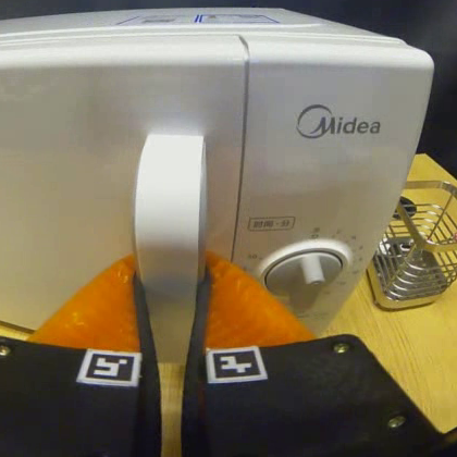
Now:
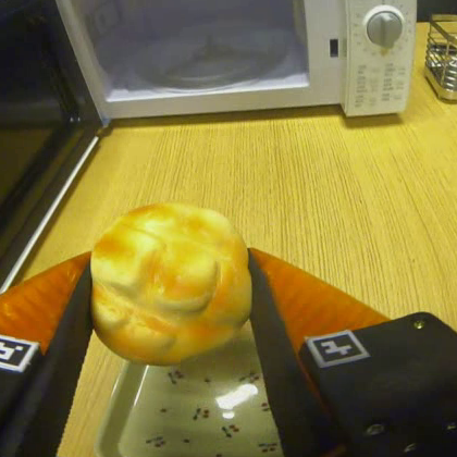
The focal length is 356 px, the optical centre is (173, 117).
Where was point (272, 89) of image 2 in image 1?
hidden
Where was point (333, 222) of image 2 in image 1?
out of view
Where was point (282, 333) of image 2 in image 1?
on the gripper
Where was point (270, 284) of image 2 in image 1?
on the gripper
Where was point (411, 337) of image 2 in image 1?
on the gripper
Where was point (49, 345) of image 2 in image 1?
on the gripper
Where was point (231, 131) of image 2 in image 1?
hidden
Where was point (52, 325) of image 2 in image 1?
on the gripper
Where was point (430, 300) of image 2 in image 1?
out of view
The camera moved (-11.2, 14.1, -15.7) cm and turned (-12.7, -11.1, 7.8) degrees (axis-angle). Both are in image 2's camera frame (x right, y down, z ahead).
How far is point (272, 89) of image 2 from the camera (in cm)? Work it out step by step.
In image 1: hidden, so can't triangulate
Depth by eye ~ 39.4 cm
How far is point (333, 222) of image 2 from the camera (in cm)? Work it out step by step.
In image 1: out of view, so can't triangulate
Depth by eye ~ 27.0 cm
